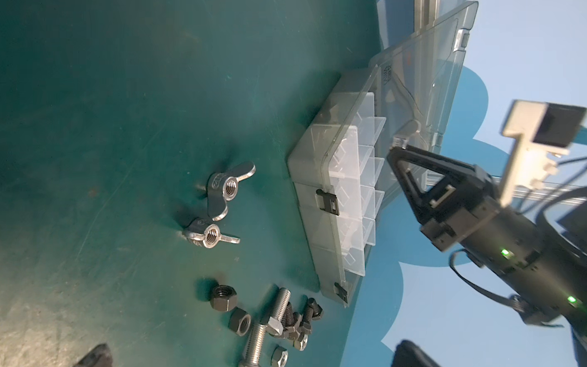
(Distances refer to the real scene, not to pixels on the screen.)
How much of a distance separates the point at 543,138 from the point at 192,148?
0.894 ft

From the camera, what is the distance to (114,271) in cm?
14.7

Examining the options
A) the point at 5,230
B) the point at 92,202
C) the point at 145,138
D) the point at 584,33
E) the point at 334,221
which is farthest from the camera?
the point at 584,33

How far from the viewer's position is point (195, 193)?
0.193m

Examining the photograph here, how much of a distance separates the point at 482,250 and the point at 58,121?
0.347m

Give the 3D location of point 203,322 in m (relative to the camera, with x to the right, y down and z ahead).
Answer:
(-0.076, 0.109, 0.226)

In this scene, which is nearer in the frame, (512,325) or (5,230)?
(5,230)

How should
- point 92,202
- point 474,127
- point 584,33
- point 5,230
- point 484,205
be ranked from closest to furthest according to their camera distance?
point 5,230 < point 92,202 < point 484,205 < point 584,33 < point 474,127

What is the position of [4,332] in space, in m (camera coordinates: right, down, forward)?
(-0.126, 0.061, 0.106)

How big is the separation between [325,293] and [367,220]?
0.429 feet

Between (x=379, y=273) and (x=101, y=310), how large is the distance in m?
0.810

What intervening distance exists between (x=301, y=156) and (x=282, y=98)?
6.0 cm

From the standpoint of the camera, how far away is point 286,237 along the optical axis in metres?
0.335

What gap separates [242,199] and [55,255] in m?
0.145

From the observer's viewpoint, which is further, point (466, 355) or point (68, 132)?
point (466, 355)

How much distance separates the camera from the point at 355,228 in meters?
0.403

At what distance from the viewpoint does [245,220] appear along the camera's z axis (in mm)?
255

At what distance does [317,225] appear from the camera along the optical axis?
35.4cm

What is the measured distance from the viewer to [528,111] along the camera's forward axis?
25.1cm

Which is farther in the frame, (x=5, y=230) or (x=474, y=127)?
(x=474, y=127)

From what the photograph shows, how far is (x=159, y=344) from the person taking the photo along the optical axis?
0.612ft

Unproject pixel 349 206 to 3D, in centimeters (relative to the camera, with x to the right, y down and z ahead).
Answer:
(7.1, 2.9, 38.3)

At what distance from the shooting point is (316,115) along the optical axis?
0.340 metres
